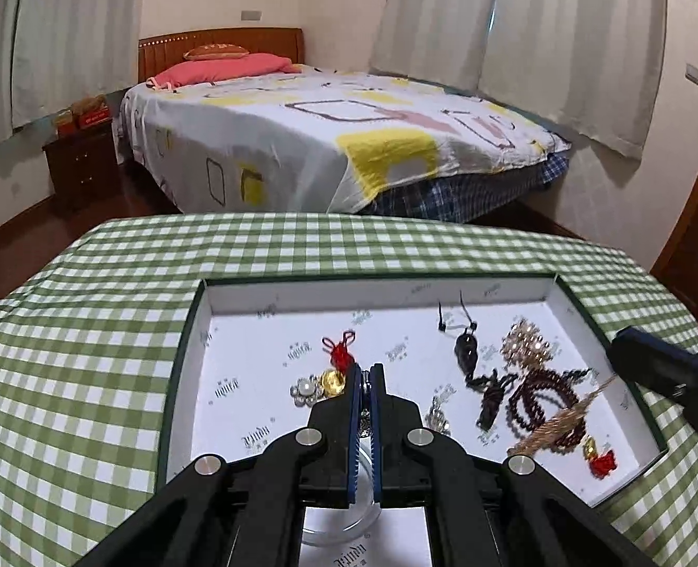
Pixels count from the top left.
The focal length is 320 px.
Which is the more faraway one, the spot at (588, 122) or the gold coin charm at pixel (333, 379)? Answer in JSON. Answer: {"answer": "spot at (588, 122)"}
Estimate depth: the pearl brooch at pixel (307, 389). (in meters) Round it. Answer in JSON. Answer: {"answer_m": 0.20}
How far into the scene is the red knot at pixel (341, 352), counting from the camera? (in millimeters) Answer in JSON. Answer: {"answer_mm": 219}
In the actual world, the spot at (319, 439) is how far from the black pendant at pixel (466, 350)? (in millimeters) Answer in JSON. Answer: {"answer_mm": 176}
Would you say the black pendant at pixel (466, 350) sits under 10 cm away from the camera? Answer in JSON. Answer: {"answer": false}
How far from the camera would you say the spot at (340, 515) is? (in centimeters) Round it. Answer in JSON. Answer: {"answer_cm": 14}
